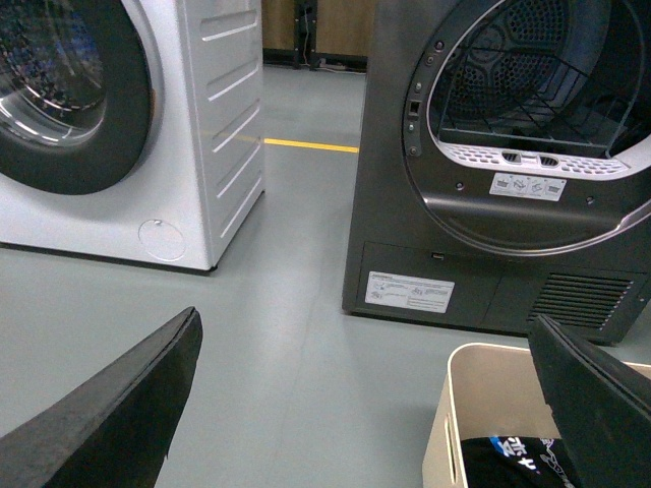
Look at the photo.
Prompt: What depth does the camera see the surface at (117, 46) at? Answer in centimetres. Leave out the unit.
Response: 69.7

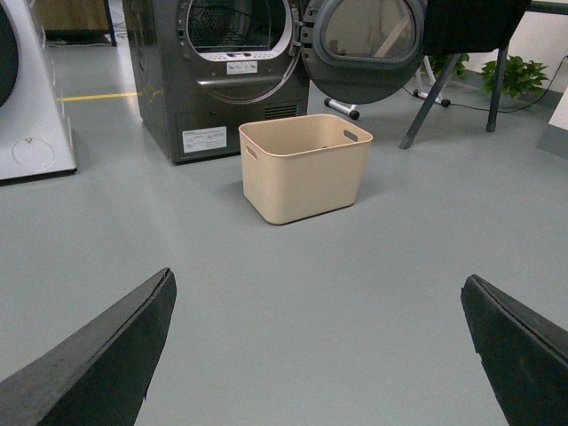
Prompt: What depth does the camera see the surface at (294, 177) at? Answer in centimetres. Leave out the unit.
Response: 102.1

